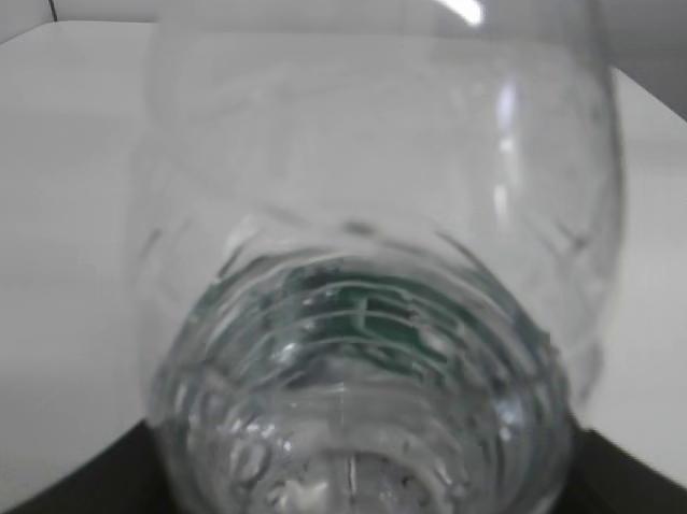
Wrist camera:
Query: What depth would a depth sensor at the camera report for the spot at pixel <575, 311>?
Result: ~237 mm
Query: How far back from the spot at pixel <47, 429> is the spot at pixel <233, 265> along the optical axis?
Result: ~66 mm
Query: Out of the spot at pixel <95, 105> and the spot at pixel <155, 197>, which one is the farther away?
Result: the spot at pixel <95, 105>
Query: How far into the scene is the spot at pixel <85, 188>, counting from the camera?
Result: ~301 mm
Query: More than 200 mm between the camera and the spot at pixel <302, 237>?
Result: yep
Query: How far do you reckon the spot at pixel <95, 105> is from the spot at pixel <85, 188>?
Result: ~121 mm
